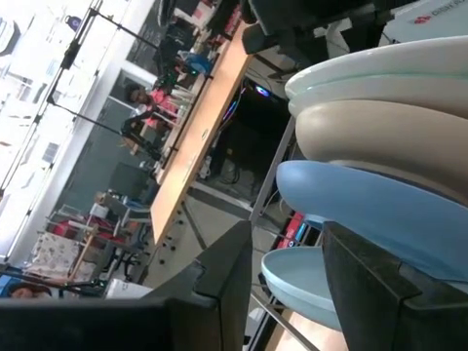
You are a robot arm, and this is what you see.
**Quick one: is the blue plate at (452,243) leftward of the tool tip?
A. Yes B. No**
B

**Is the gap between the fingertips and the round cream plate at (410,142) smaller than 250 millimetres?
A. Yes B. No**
A

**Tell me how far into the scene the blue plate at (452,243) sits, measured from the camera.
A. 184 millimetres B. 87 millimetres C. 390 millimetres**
A

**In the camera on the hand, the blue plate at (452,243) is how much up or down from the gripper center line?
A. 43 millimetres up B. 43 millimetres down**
B

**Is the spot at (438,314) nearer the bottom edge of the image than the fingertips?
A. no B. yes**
B

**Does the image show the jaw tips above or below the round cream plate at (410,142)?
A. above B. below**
B

